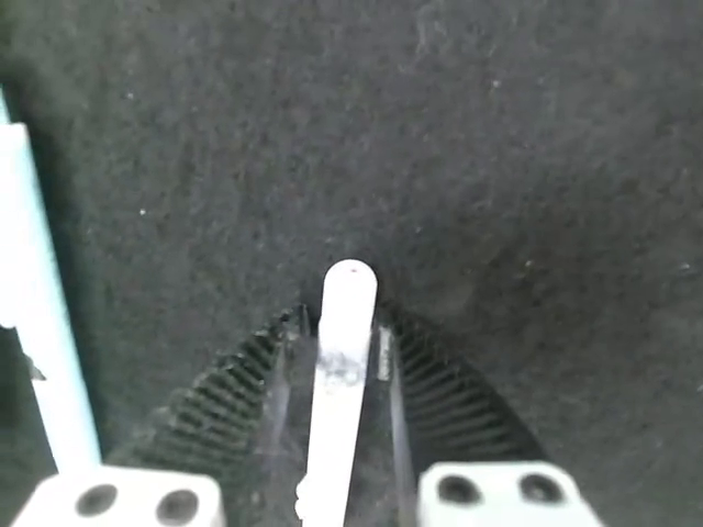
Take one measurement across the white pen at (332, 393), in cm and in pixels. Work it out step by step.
Actual span ≈ 1.2 cm
Endpoints: (314, 391), (363, 397)
Span in the image = √((363 - 314)² + (397 - 391)²) = 49 px
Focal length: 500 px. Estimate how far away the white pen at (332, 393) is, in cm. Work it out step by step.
Depth = focal length × actual span / span in the image = 500 × 1.2 / 49 = 12.2 cm
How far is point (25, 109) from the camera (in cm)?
10.0
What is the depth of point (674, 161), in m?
0.09
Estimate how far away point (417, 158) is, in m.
0.10
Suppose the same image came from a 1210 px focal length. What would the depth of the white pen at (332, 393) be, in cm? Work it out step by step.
Depth = focal length × actual span / span in the image = 1210 × 1.2 / 49 = 29.6 cm
